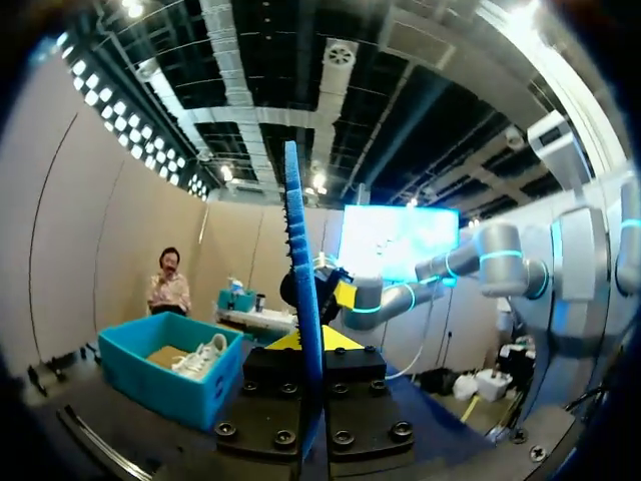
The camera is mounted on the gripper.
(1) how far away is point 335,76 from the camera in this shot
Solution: 292.2 centimeters
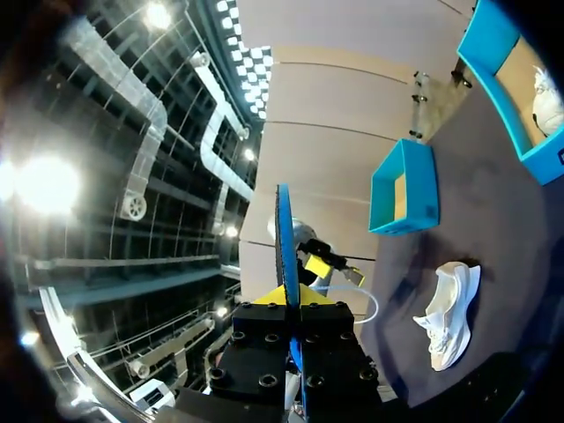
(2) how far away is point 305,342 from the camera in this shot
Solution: 6.7 centimeters
